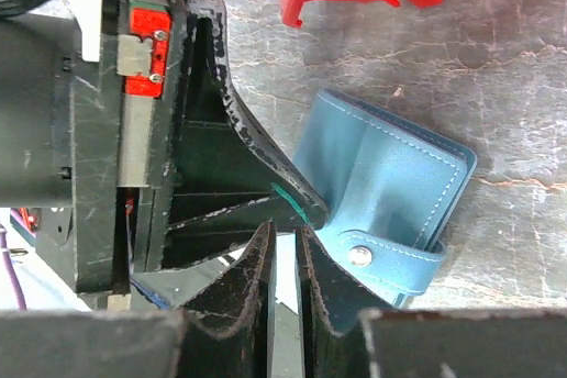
Identify whether the card holder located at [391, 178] is left or right of the gripper in the image.
right

Tell me how much farther the gripper must advance to line up with the card holder. Use cm. Round it.
3

